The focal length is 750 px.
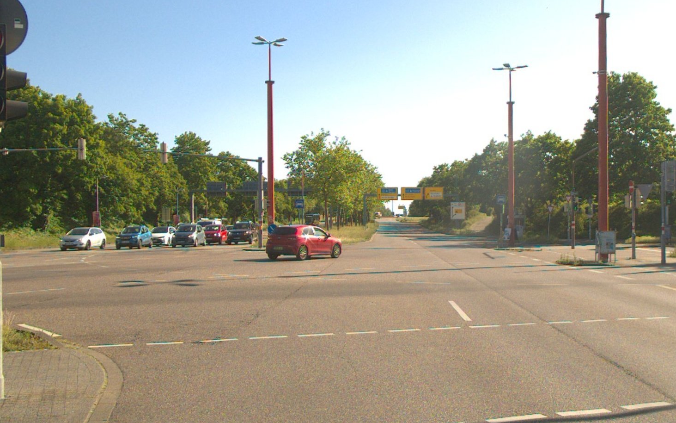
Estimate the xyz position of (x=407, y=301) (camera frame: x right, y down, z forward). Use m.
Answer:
(1.43, 1.74, 15.13)

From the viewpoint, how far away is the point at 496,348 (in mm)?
9459

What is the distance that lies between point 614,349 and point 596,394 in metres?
2.78

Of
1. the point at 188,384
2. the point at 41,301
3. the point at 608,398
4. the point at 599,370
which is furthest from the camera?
the point at 41,301

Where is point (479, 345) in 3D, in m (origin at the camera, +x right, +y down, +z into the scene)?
(1.87, 1.67, 9.69)

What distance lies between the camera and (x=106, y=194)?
246 feet

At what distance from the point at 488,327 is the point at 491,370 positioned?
131 inches

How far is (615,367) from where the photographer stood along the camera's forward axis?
821 cm

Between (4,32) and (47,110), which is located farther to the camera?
(47,110)

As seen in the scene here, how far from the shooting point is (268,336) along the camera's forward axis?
10677 millimetres

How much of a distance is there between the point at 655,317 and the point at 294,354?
704 cm

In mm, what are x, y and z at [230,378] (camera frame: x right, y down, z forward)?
(-1109, 1645, 7789)

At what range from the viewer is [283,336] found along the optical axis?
10.6 meters

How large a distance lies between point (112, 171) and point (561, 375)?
74295 millimetres

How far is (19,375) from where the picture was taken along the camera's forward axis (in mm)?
8045

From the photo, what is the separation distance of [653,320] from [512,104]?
43963mm

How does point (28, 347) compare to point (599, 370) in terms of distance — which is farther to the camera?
point (28, 347)

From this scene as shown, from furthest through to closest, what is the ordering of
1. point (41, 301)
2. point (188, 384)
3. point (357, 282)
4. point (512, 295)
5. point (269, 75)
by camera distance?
point (269, 75) → point (357, 282) → point (512, 295) → point (41, 301) → point (188, 384)

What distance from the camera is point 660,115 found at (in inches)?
2535

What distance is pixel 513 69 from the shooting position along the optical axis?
2170 inches

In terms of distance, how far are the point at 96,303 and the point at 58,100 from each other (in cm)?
5670

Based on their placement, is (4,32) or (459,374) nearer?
(4,32)

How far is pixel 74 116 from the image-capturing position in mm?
65386
